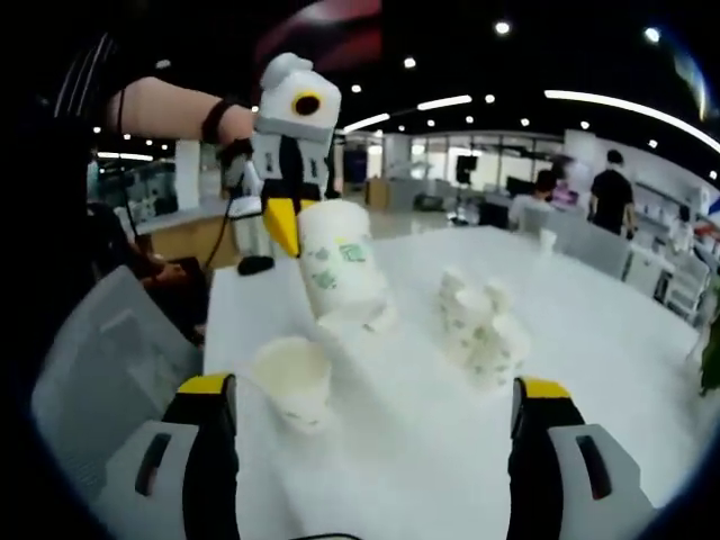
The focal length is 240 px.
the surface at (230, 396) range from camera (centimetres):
8.1
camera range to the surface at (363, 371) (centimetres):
28.2
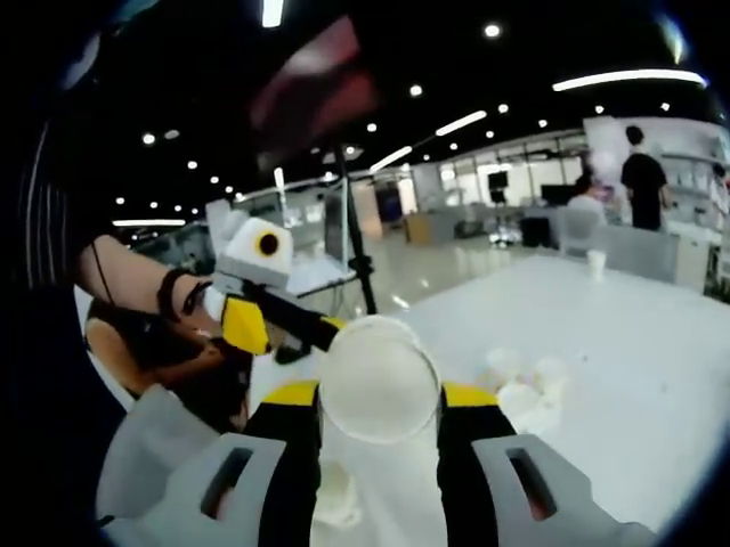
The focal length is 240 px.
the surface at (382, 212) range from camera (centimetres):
524.5
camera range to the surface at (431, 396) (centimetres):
8.7
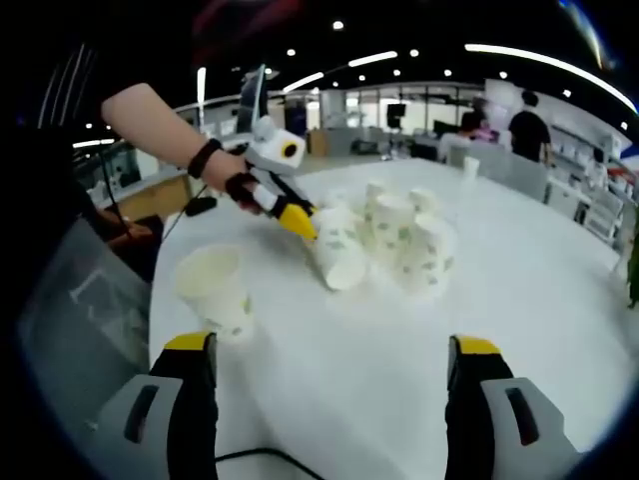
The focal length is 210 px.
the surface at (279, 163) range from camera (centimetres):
28.7
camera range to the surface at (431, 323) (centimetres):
19.3
